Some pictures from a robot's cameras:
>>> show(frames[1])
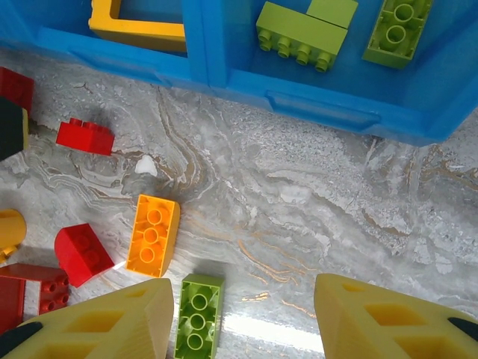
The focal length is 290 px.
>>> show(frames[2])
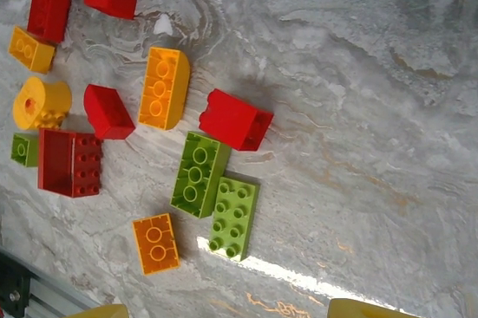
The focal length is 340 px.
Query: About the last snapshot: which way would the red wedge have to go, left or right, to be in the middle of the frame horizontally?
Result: Right
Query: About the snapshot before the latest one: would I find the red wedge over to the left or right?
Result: Left
